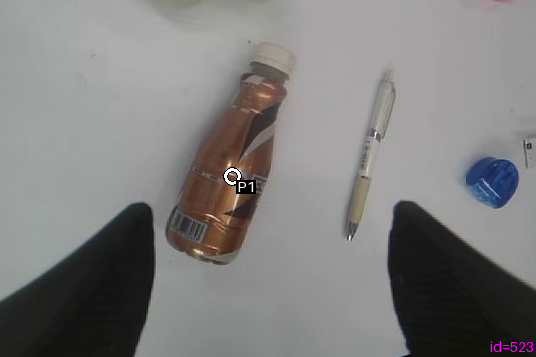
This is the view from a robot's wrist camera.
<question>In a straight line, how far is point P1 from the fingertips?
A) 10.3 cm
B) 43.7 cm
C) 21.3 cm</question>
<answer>C)</answer>
